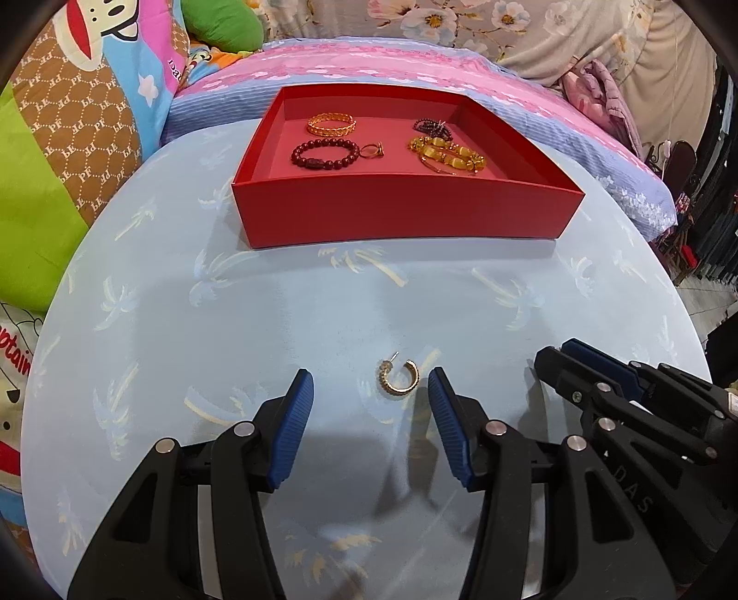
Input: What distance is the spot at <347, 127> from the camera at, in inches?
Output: 10.4 inches from the camera.
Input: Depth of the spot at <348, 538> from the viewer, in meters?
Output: 0.085 meters, roughly.
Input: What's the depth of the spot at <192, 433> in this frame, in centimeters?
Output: About 10.2 centimeters.
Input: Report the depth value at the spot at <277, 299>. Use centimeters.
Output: Somewhere near 14.8 centimeters.
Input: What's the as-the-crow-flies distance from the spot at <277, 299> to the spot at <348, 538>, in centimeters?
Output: Roughly 12.3 centimeters.
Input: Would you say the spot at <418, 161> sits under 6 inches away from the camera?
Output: No
